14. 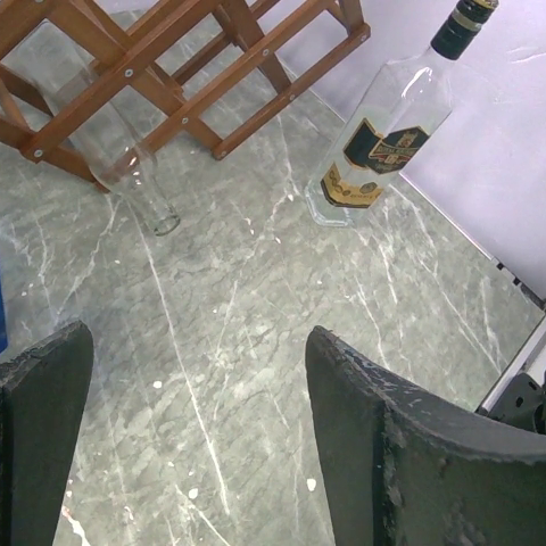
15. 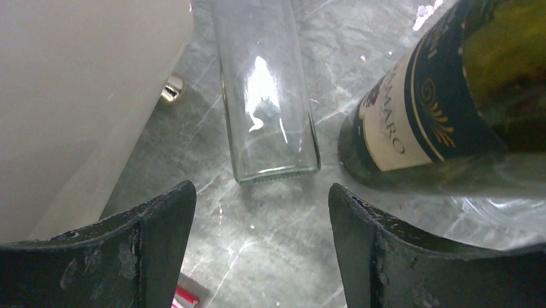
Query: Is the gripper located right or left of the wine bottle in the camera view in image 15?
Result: left
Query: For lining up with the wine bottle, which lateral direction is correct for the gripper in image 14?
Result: right
